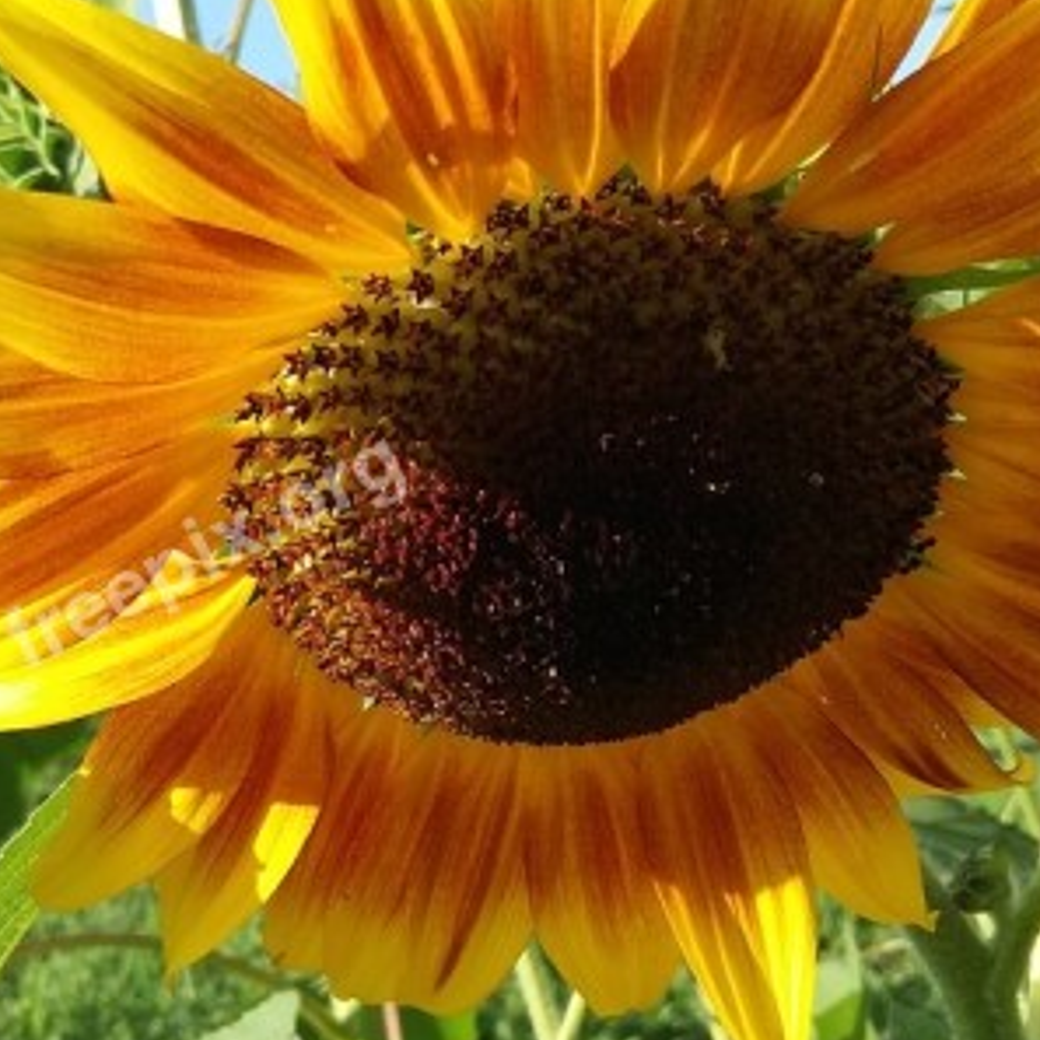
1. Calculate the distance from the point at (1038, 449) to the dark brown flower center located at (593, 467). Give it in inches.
around 2in
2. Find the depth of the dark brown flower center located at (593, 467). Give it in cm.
around 41cm
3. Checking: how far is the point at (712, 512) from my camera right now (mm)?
around 413mm
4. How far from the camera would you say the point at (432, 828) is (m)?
around 0.46m
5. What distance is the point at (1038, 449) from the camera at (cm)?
around 41cm
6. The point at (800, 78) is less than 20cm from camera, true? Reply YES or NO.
NO
